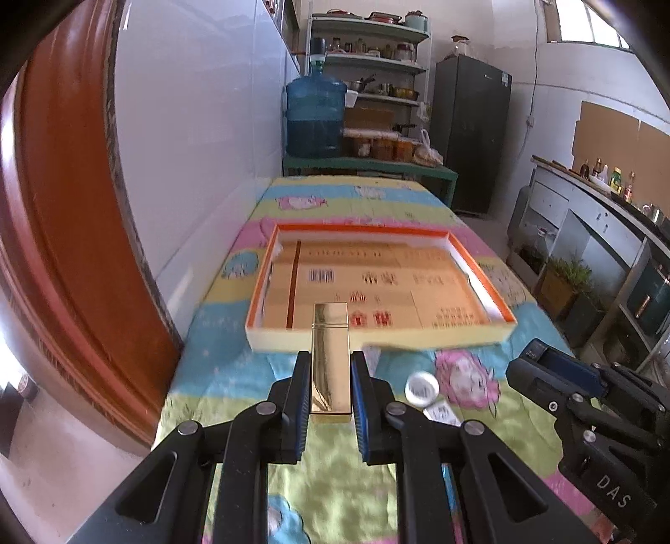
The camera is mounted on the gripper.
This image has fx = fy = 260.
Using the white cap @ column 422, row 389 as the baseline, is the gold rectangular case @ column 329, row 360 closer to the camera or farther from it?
closer

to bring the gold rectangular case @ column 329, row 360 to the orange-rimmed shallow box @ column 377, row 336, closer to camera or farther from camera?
farther

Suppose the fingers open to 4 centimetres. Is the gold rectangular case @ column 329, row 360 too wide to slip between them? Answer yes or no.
no

